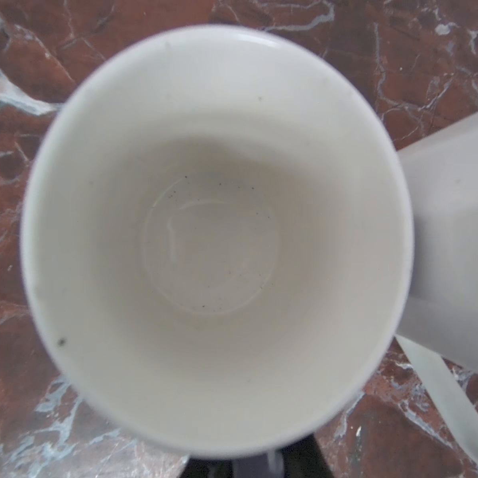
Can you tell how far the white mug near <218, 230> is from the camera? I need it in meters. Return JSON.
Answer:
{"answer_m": 0.135}
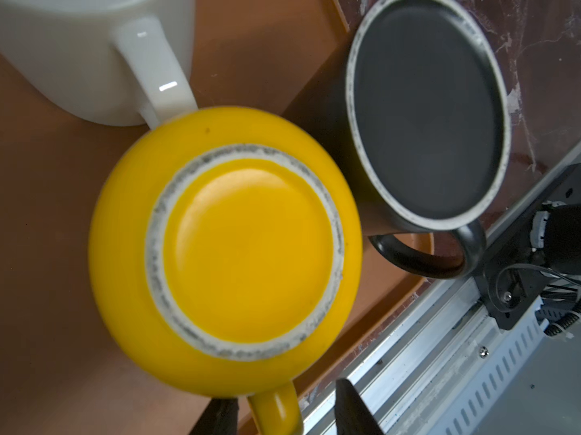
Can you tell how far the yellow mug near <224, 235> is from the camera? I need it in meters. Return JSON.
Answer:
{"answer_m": 0.068}
